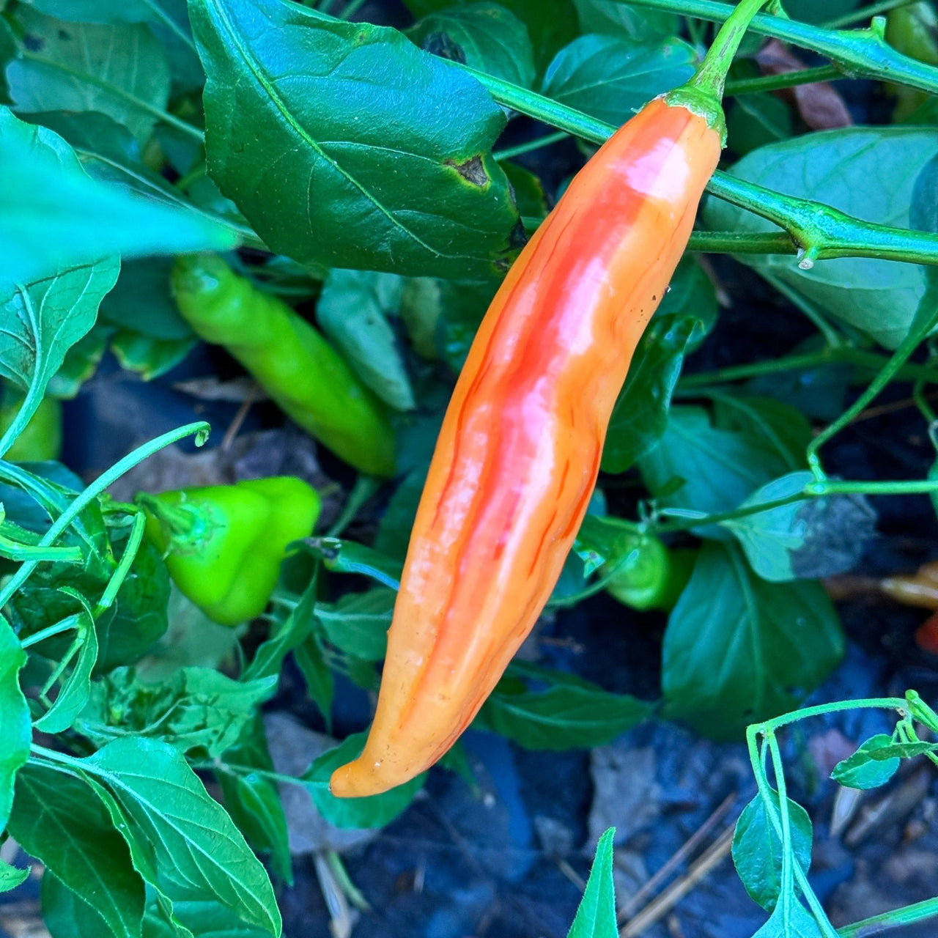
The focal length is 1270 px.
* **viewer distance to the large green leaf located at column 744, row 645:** 13.5 inches
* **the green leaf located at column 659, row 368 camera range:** 10.8 inches
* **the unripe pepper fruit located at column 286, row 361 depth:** 13.2 inches
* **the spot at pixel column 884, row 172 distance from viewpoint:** 10.9 inches
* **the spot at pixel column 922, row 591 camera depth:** 13.6 inches
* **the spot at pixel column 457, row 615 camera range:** 8.7 inches
